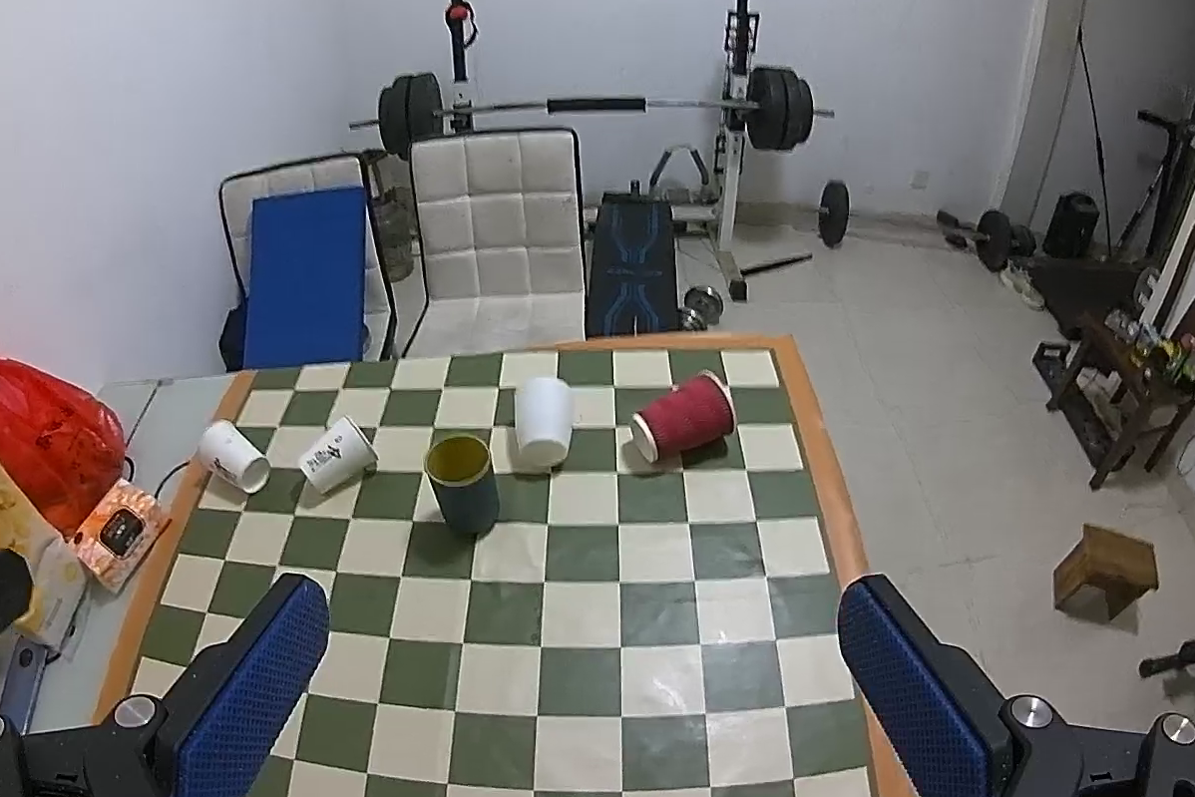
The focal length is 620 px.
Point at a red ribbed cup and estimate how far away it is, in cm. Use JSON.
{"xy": [695, 415], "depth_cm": 71.7}
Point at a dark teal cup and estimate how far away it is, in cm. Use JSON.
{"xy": [463, 479], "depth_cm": 66.9}
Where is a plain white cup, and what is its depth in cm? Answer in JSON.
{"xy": [546, 406], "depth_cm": 73.6}
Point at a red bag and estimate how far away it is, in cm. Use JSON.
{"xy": [58, 442], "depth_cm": 62.5}
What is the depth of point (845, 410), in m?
1.822
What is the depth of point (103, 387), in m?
0.895
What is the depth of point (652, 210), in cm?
227.7
